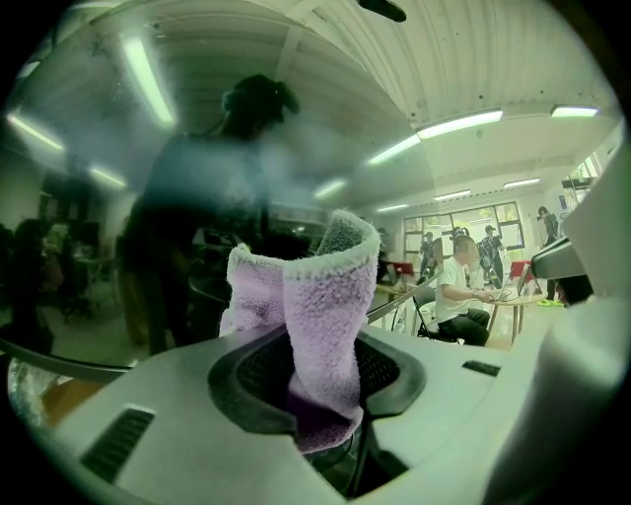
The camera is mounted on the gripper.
<question>Where along the depth axis is point (x=337, y=346), counting from the camera in centimetres?</question>
<answer>6</answer>
<question>Which is further into the scene, the cloth at (x=319, y=306) or point (x=379, y=334)?</question>
<answer>point (x=379, y=334)</answer>
<question>Distance from the cloth at (x=319, y=306) to point (x=378, y=336) in centimetres?</question>
<answer>5</answer>
<question>I'm wondering how far point (x=422, y=303) is from point (x=374, y=350). Report lengths in centimetres.</question>
<answer>174</answer>
<question>quick q: point (x=446, y=180) farther from cam than point (x=374, y=350)? (Y/N)</question>
<answer>Y</answer>
